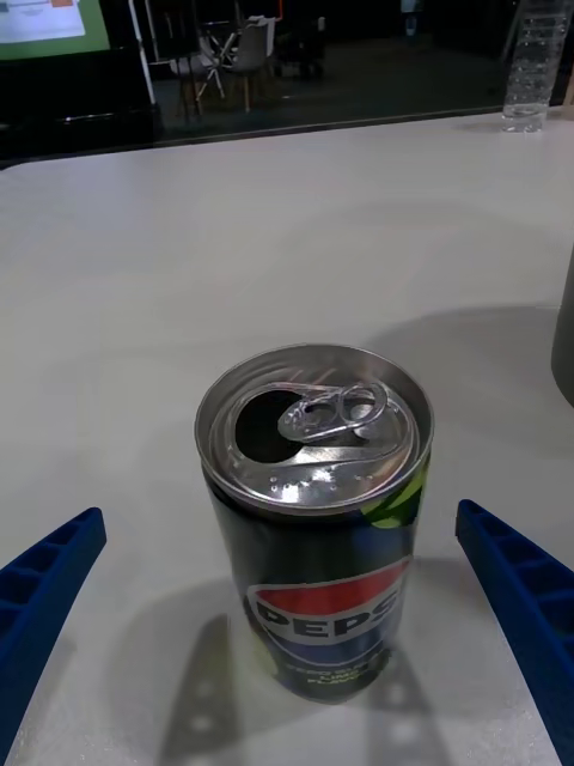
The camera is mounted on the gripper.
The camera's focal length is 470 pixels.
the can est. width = 1.8 inches
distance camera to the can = 3.4 inches
